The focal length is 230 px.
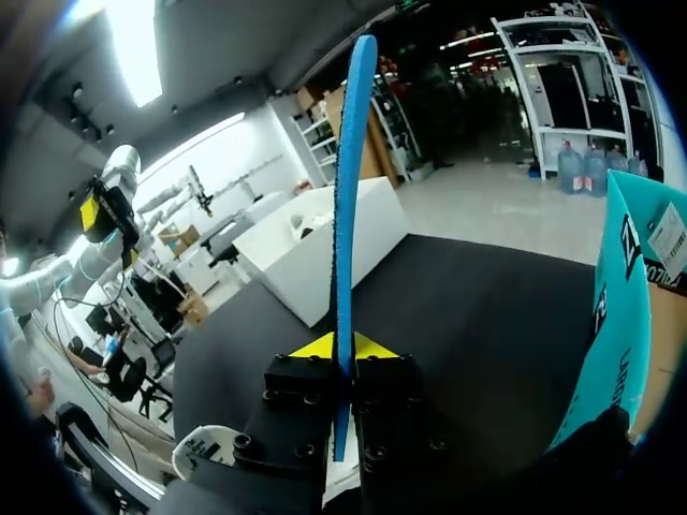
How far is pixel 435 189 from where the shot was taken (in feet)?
8.471

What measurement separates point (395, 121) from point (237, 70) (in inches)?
126.35

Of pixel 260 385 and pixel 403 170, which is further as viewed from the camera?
pixel 403 170

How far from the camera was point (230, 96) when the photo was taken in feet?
11.421

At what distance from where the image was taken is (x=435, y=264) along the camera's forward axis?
385mm

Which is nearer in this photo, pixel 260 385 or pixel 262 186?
pixel 260 385

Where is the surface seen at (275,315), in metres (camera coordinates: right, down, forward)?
(-0.151, 0.140, 0.472)

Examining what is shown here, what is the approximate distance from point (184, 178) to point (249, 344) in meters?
1.381

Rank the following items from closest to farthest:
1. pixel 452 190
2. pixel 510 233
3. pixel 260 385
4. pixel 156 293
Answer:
pixel 260 385, pixel 510 233, pixel 452 190, pixel 156 293

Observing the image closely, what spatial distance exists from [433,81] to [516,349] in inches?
171.92

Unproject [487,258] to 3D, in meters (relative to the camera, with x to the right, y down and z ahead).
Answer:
(0.244, 0.010, 0.331)

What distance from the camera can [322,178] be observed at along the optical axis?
16.026ft

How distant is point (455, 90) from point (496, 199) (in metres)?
2.481

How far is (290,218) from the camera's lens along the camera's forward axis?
0.654 meters

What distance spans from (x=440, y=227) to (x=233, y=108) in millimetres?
4518

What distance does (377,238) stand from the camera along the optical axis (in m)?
0.447

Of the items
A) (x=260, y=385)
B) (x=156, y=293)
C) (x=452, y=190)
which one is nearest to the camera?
(x=260, y=385)

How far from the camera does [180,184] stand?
47.24 inches

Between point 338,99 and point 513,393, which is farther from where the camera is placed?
point 338,99

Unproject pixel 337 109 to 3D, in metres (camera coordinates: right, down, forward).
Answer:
(-0.098, -2.169, 2.980)

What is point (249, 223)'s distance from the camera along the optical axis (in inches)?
64.00

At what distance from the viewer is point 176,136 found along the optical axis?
3108mm

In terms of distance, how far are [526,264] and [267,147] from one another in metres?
4.884
